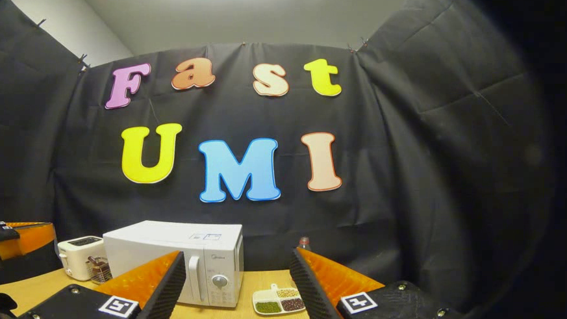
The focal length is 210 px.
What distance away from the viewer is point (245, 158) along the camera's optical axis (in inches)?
35.31

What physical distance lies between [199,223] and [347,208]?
2.213ft

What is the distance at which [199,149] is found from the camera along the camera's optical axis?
86.3cm

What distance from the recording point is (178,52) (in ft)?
3.139

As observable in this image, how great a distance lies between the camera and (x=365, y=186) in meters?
0.940

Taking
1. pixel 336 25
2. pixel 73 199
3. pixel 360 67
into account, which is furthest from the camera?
pixel 336 25

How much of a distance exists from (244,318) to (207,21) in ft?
9.190

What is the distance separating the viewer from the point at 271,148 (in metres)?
0.929

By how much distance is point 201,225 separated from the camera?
0.721 metres

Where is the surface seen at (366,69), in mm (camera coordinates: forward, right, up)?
(1064, 521, 586)

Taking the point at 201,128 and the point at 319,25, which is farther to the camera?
the point at 319,25

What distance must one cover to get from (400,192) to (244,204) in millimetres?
719

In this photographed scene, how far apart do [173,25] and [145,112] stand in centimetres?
187.7

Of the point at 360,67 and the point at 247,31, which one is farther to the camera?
the point at 247,31

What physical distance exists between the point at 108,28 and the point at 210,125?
7.850 ft

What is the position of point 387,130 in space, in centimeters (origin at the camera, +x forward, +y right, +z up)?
(96.2, 53.7, 16.2)

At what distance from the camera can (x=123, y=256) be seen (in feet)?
1.330

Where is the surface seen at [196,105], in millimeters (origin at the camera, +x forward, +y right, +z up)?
(904, -405, 300)

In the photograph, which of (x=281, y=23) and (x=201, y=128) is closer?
(x=201, y=128)

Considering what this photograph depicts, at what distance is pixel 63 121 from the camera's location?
67.1cm

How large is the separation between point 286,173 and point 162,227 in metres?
0.572

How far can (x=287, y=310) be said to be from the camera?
445mm

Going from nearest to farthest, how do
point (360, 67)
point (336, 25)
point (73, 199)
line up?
point (73, 199), point (360, 67), point (336, 25)
